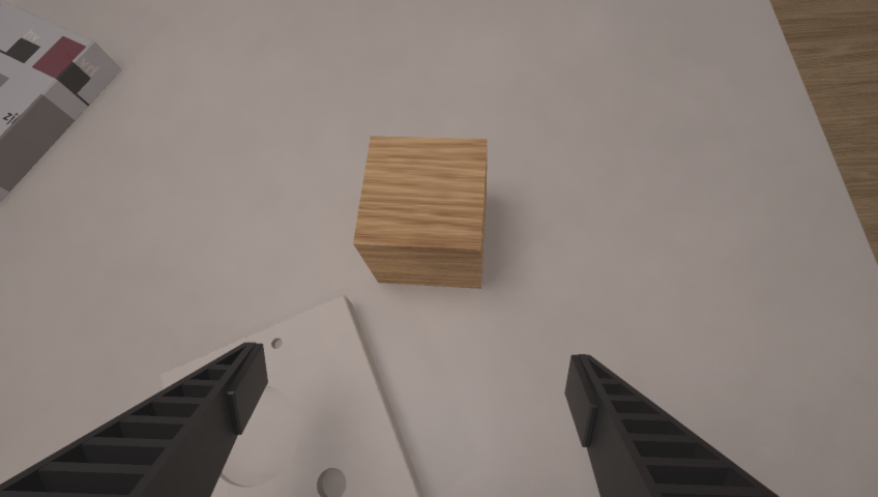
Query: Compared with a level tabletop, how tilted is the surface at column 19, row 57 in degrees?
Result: 0
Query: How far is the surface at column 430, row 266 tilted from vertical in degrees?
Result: 0
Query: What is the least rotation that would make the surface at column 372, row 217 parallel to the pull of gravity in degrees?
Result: 90
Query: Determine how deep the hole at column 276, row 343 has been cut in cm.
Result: 0.3
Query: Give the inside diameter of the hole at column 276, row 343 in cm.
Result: 0.4
